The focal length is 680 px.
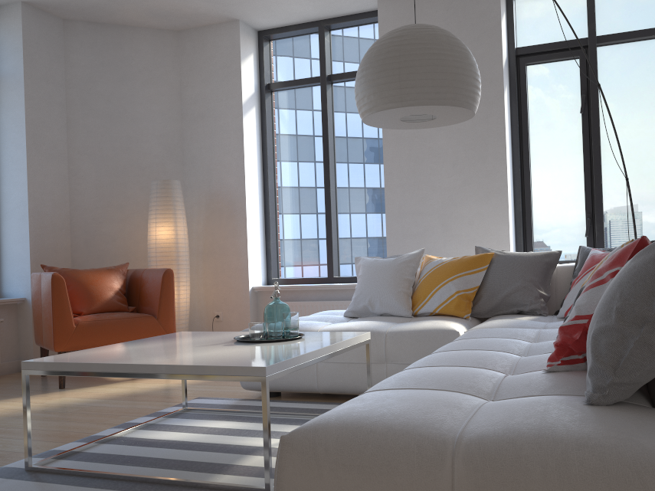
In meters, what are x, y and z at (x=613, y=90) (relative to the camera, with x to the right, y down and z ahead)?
(2.28, -1.23, 5.37)

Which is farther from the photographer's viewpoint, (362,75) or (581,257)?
(581,257)

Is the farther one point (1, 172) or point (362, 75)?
point (1, 172)

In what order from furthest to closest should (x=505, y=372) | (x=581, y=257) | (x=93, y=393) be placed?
1. (x=93, y=393)
2. (x=581, y=257)
3. (x=505, y=372)

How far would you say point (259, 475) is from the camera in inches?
99.0

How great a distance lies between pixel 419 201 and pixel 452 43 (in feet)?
8.31

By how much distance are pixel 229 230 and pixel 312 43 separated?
191 cm

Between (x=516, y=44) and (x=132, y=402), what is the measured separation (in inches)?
162

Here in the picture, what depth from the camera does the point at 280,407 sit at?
368 centimetres

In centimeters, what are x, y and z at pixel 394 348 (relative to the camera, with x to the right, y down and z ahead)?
(36, 55, 365)

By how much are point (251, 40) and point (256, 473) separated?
4.72 meters

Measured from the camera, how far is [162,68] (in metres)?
6.33

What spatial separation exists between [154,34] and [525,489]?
19.3 feet

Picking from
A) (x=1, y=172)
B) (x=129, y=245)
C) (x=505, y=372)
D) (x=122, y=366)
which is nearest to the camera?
(x=505, y=372)

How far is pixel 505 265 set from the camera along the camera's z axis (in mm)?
4141

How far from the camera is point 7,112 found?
18.6 ft

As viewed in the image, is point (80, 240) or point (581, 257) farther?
point (80, 240)

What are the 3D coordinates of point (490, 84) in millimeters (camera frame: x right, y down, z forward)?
(1273, -1254, 5284)

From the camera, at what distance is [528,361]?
2320mm

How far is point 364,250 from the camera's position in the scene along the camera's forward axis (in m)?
6.17

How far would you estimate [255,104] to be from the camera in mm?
6356

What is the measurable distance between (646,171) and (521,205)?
0.99m

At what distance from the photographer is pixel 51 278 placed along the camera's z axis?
15.2 ft
